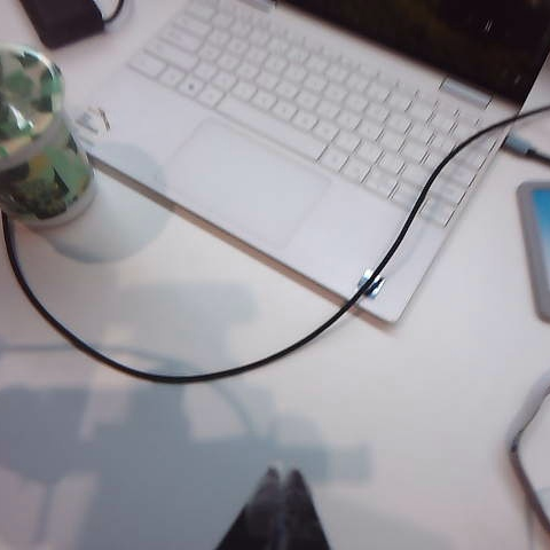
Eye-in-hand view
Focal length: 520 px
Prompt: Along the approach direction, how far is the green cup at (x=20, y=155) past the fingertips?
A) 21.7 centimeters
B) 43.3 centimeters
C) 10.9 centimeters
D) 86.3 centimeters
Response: A

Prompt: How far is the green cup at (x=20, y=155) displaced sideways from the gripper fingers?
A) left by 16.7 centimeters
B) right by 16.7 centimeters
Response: A

